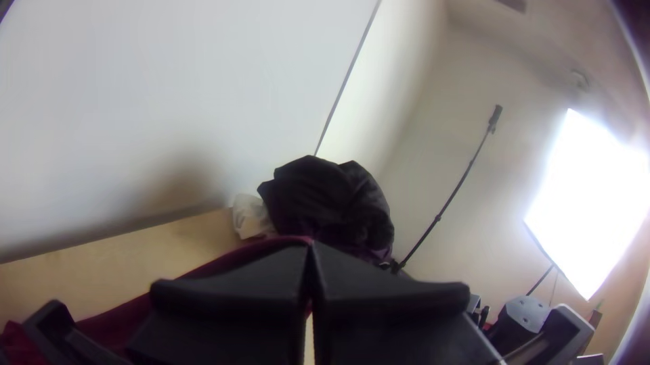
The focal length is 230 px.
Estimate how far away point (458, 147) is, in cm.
133.6
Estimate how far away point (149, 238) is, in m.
0.389
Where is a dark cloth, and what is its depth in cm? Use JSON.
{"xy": [323, 198], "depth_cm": 43.7}
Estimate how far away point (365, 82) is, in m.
0.908
